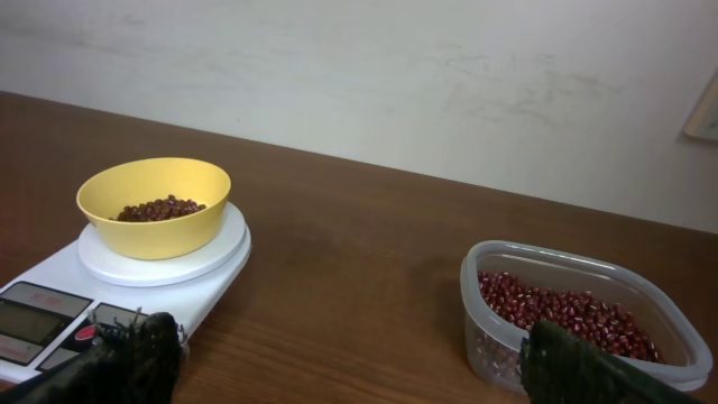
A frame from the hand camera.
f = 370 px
my fingertips and the white scale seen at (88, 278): how far apart? The white scale is 298 millimeters away.
How far is the bowl seen at (140, 181) laterally from where the fingertips are? Maybe 213 millimeters left.
What forward advance puts the fingertips level with the bowl seen at (140, 181)? The bowl seen at (140, 181) is 259 millimeters ahead.
